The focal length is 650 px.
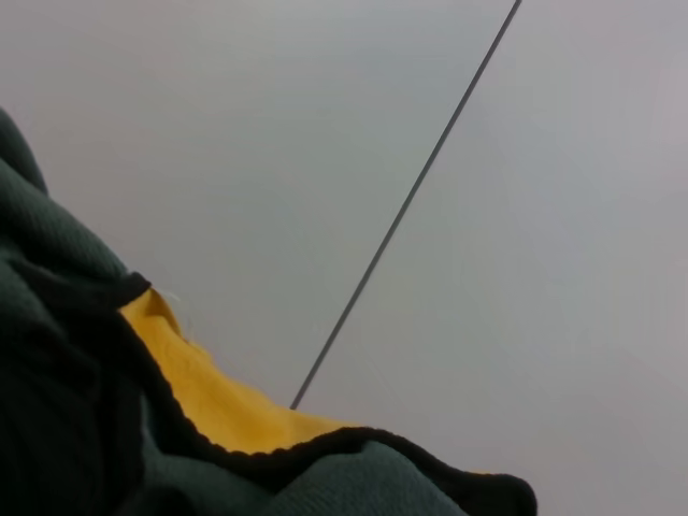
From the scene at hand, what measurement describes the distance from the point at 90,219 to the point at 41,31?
12.4 centimetres

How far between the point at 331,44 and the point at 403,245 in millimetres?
148

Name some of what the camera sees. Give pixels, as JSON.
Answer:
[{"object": "towel", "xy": [214, 398]}]

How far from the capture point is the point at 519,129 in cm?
46.6

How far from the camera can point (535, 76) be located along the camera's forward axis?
469 mm

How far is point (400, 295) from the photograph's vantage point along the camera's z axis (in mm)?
453

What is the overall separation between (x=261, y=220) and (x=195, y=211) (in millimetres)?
44

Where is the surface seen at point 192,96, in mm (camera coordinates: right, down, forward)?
(-95, -109, 435)

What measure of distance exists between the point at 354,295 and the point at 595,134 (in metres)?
0.21

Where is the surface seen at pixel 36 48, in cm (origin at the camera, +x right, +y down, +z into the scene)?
(-19.1, -13.5, 42.0)

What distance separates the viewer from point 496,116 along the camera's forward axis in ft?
1.53

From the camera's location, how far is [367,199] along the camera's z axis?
0.46 metres

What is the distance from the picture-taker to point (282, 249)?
0.44 m

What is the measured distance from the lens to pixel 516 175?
0.47m

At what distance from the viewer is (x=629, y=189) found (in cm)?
48.2
